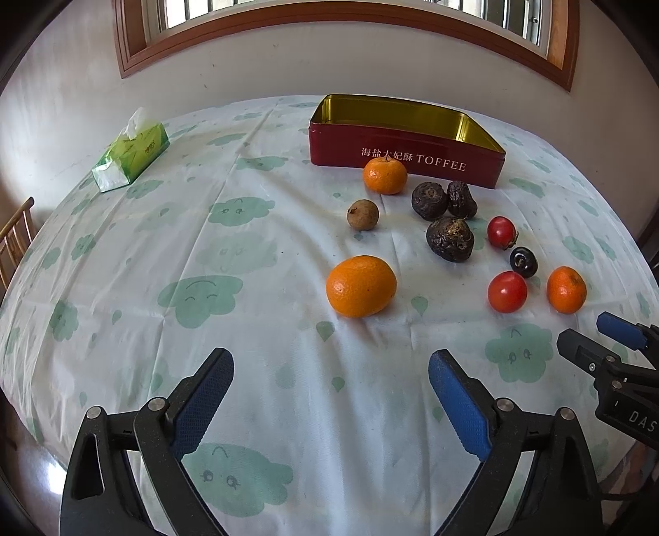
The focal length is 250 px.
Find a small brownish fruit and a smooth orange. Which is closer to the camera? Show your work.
Small brownish fruit: pixel (362, 212), depth ≈ 18.7 cm
Smooth orange: pixel (360, 287), depth ≈ 13.7 cm
Depths: 13.7 < 18.7
Closer to the camera: smooth orange
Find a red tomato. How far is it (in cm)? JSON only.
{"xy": [506, 291], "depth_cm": 13.9}
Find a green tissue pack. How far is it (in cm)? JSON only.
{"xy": [143, 140], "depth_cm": 28.9}
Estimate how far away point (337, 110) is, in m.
0.349
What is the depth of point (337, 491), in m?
0.094
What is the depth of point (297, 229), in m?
0.203
